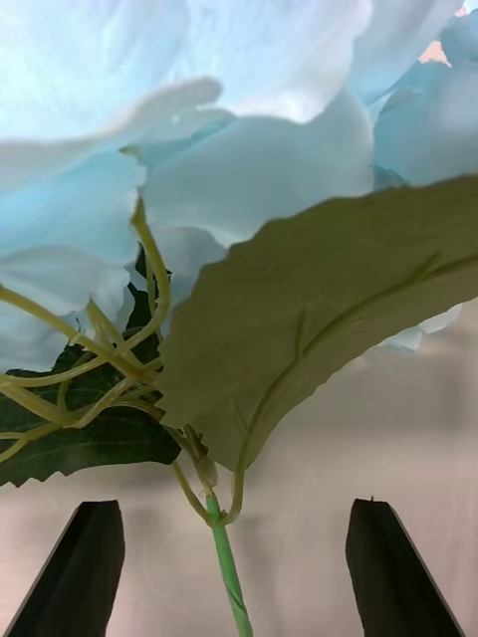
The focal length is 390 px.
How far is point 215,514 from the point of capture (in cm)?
12.3

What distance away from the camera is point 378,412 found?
0.132 m

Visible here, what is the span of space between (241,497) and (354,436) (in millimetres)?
42

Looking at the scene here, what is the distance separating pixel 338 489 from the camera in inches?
5.03

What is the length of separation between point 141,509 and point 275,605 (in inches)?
2.03

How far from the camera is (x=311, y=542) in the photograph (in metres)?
0.125

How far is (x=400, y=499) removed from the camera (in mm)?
129

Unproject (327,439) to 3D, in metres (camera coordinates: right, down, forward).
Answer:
(0.030, 0.040, 0.130)

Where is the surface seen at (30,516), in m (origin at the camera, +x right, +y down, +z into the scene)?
(-0.064, 0.061, 0.120)

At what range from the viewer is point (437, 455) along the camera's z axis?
0.432ft

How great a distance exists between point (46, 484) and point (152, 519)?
0.036m

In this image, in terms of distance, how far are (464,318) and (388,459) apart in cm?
5.8

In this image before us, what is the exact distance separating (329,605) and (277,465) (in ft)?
0.151

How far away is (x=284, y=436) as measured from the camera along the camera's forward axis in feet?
0.423

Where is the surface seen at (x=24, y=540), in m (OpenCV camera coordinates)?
(-0.065, 0.069, 0.119)

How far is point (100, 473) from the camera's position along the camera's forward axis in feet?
0.406

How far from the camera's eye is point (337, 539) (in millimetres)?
125
